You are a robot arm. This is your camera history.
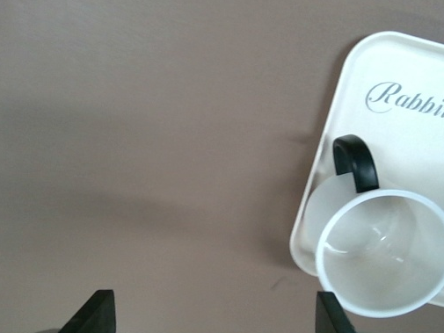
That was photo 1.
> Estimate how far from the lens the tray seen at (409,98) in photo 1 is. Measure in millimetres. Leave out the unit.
286
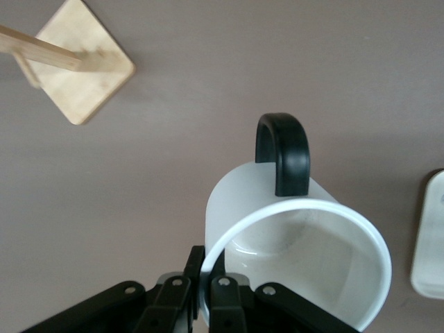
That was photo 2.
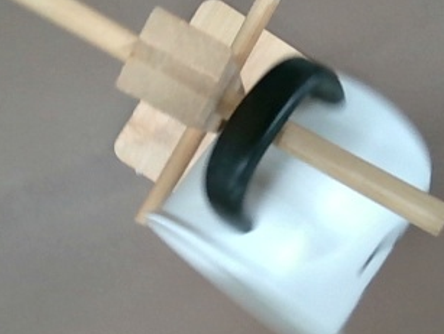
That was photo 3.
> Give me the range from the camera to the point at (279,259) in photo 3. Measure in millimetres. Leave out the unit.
212
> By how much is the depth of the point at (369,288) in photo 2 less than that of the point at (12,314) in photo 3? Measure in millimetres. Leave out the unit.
375
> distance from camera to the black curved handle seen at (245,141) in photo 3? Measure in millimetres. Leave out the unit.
177
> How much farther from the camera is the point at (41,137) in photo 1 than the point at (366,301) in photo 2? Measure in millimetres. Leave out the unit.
175
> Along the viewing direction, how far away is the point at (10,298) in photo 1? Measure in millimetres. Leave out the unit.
356
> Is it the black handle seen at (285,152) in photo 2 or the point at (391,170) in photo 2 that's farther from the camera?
point at (391,170) in photo 2
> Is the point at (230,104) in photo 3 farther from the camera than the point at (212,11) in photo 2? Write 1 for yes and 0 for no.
0
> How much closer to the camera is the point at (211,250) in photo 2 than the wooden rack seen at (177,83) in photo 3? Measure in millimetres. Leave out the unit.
32
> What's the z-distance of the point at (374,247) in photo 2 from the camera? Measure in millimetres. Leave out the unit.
137
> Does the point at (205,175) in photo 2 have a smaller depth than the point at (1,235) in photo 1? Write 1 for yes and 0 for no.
0
